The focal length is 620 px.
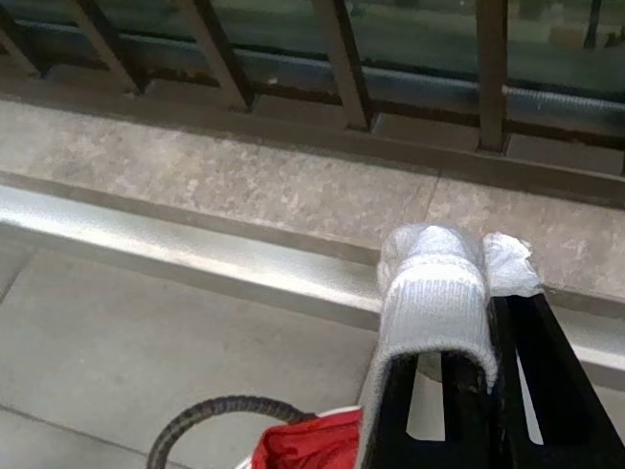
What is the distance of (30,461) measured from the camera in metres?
0.905

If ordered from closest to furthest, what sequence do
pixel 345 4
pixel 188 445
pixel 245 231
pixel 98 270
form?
pixel 345 4 → pixel 245 231 → pixel 188 445 → pixel 98 270

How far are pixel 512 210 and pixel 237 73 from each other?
0.964 ft

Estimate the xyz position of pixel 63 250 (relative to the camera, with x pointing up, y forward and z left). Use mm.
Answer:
(-28, 1059, 387)

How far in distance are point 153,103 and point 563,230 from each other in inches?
17.52

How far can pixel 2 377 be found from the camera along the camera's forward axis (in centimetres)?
98.8

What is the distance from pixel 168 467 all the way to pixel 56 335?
29.4cm

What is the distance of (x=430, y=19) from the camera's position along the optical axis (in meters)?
0.503

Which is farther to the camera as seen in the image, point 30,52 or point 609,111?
point 30,52

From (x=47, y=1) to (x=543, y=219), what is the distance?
0.536 meters

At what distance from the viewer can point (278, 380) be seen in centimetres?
86.0

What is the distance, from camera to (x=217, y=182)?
689 millimetres

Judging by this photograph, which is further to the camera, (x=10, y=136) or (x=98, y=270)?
(x=98, y=270)

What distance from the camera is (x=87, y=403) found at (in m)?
0.927

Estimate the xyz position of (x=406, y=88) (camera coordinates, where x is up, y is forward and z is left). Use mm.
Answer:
(138, 590, -91)

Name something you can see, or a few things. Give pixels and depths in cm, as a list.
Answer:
- stone kerb (185, 177): 70.6 cm

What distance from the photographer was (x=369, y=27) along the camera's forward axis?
537 millimetres

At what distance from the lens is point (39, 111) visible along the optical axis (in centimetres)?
81.6
